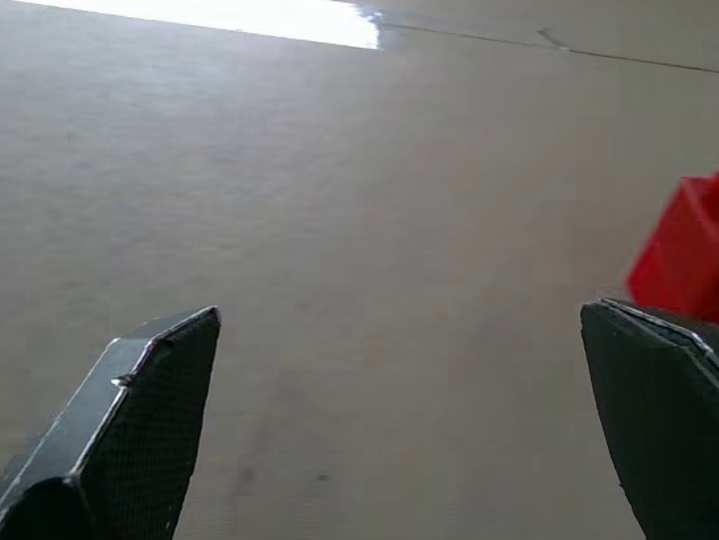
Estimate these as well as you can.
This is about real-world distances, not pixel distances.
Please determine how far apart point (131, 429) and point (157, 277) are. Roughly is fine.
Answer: 89 millimetres
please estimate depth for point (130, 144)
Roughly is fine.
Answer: 194 millimetres
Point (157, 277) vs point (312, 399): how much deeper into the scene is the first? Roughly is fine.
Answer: 28 millimetres
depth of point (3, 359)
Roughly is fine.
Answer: 127 millimetres
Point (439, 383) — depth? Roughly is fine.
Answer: 123 millimetres
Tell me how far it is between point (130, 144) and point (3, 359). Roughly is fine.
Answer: 95 millimetres
